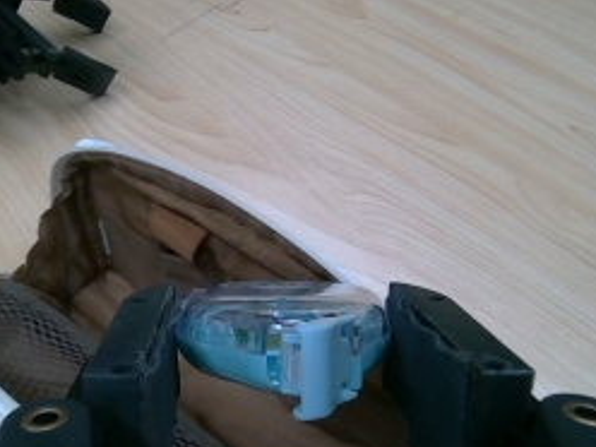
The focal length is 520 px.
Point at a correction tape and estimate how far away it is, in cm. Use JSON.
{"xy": [284, 337], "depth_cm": 8.1}
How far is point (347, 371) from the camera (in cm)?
8.4
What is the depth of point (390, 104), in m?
0.35
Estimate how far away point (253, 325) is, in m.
0.09
